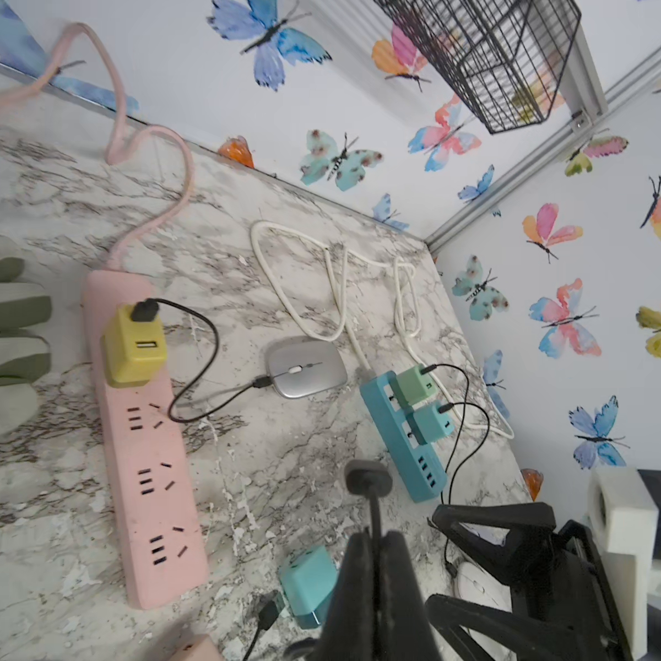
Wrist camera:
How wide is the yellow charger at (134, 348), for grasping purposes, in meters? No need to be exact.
0.04 meters, roughly.

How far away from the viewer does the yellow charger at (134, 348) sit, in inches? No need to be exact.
About 9 inches.

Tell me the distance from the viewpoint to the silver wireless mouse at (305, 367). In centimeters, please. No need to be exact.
It's 41 centimeters away.

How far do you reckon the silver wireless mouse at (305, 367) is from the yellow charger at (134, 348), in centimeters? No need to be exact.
Estimated: 19 centimeters.

